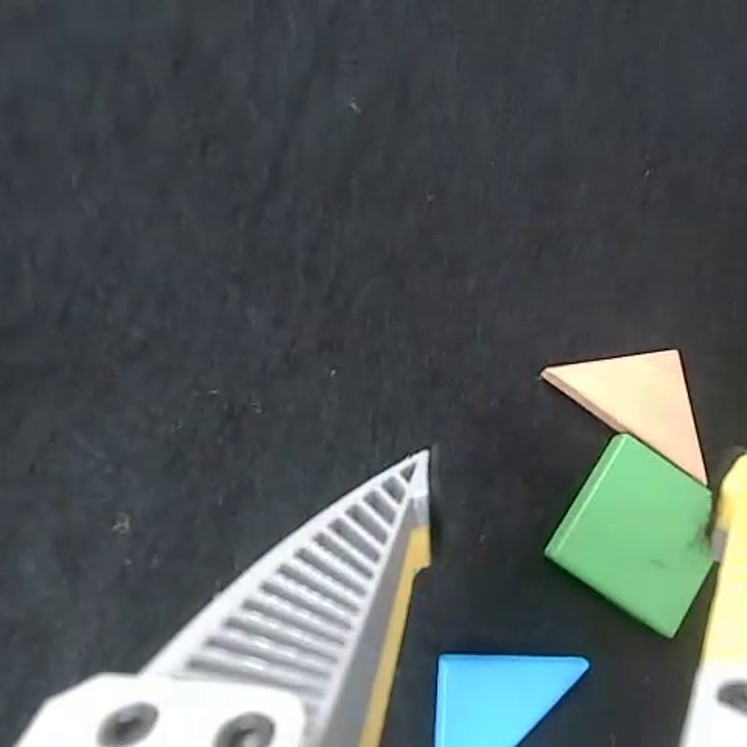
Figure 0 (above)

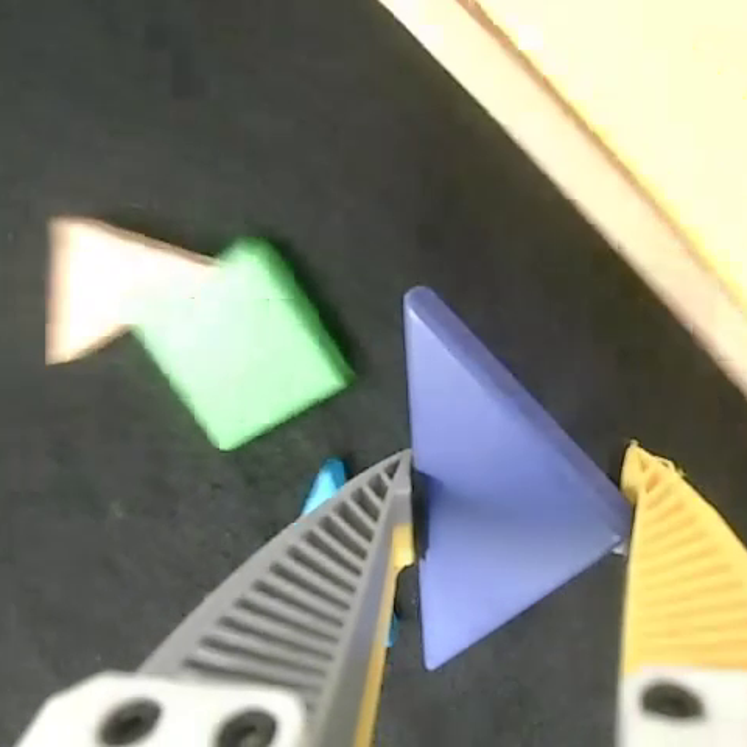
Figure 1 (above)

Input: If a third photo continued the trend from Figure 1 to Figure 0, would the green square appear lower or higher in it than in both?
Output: Lower.
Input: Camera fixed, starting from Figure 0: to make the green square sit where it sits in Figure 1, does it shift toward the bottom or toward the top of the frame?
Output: Toward the top.
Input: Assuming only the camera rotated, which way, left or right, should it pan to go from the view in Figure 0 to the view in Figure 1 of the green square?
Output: Right.
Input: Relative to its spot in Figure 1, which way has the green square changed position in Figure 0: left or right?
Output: Right.
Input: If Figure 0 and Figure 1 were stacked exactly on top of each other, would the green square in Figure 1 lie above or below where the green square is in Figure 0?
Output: Above.
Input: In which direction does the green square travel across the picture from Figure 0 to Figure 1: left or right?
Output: Left.
